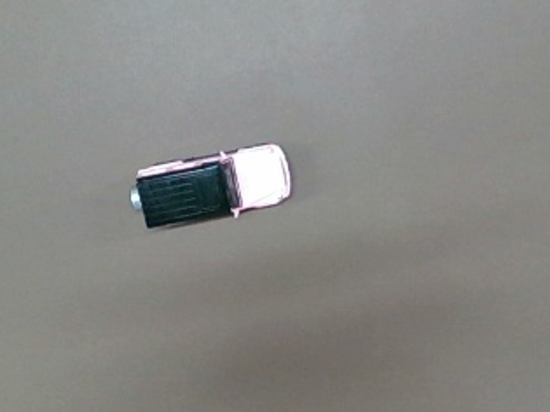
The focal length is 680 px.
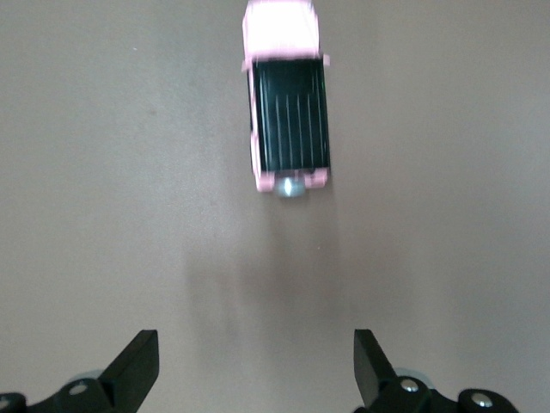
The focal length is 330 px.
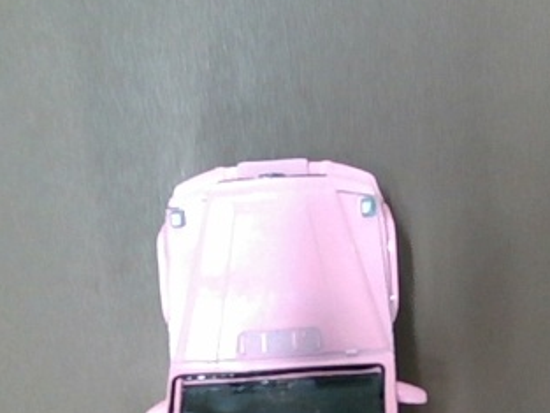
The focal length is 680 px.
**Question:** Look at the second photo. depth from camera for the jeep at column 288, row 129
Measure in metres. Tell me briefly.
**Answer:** Around 0.210 metres.

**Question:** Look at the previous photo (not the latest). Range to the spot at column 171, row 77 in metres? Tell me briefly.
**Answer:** Estimated at 0.235 metres.

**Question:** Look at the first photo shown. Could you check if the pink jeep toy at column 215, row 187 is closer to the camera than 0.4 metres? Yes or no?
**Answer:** no

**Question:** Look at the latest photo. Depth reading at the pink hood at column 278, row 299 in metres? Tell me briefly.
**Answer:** The pink hood at column 278, row 299 sits about 0.137 metres away.

